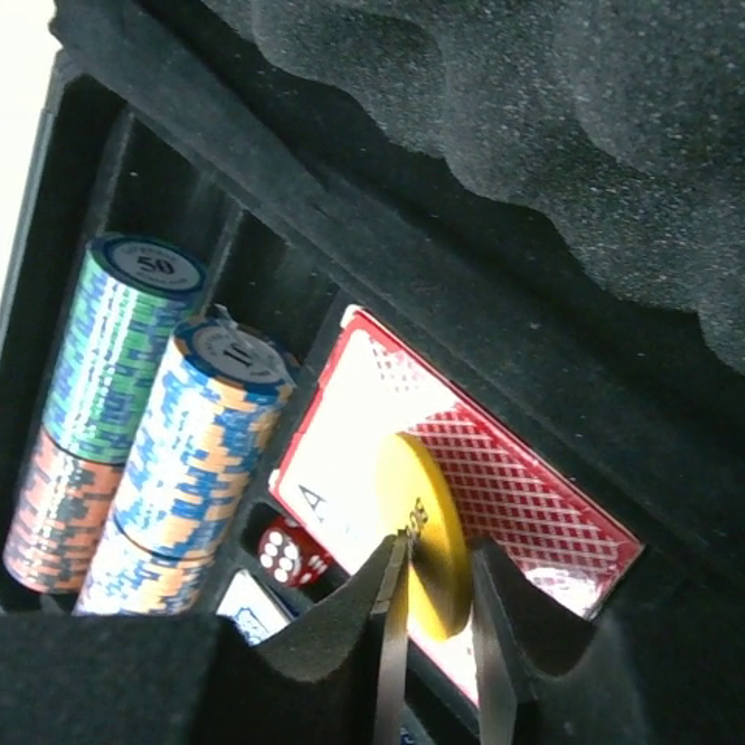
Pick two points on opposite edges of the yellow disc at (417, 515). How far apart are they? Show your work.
Physical size ≈ 4.6 cm
Edge pixels: (392, 435), (455, 633)
Size in pixels = √((455 - 392)² + (633 - 435)²) = 208 px
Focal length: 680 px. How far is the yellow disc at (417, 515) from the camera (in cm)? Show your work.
Distance from the camera = focal length · physical size / size in pixels = 680 · 4.6 / 208 = 15.0 cm
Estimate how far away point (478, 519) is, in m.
0.163
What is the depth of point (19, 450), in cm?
25.3
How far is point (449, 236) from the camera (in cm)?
12.1
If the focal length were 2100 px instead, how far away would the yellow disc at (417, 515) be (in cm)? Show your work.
Distance from the camera = focal length · physical size / size in pixels = 2100 · 4.6 / 208 = 46.4 cm
